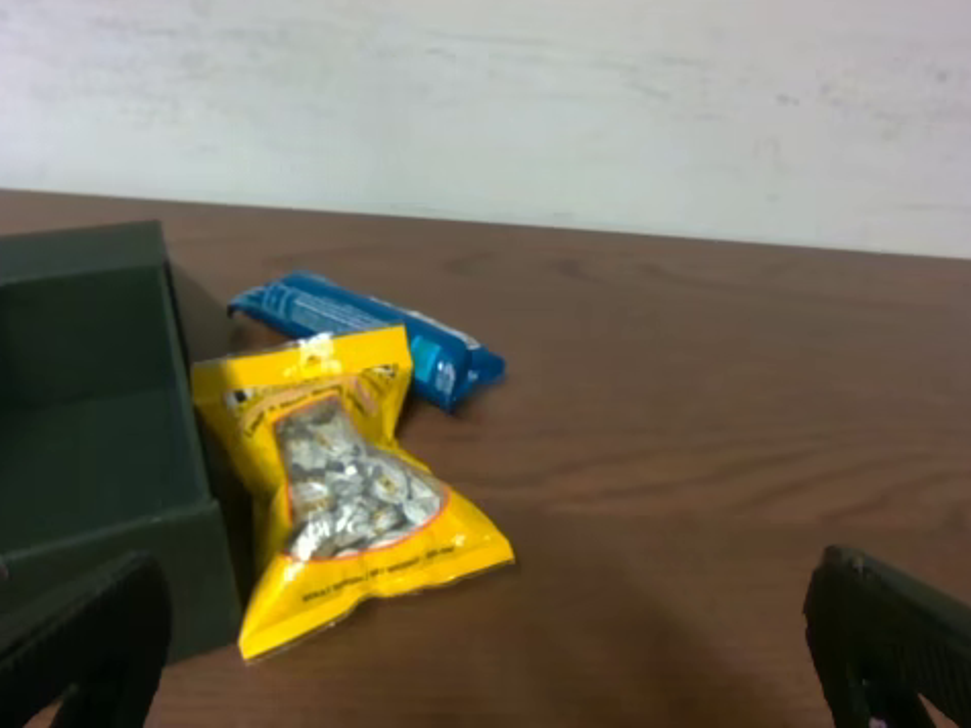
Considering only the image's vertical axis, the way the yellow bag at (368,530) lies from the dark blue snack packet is down.
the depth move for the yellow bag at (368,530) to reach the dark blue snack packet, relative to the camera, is farther
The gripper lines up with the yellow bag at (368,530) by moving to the left.
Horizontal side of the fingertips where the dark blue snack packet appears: left
